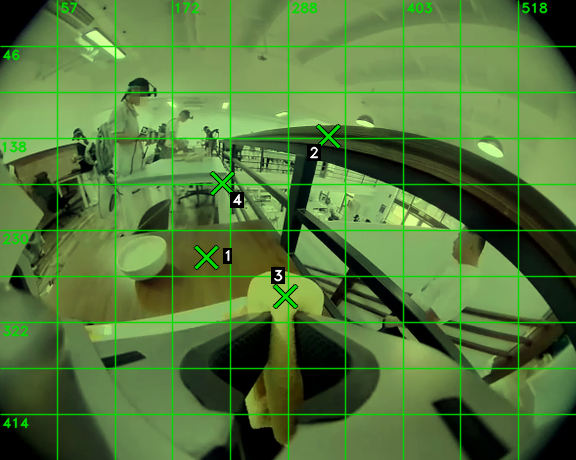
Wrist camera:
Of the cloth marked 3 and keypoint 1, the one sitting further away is keypoint 1.
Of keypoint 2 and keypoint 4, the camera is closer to keypoint 2.
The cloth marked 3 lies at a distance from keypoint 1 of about 24.6 cm.
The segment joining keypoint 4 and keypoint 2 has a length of 95.2 cm.
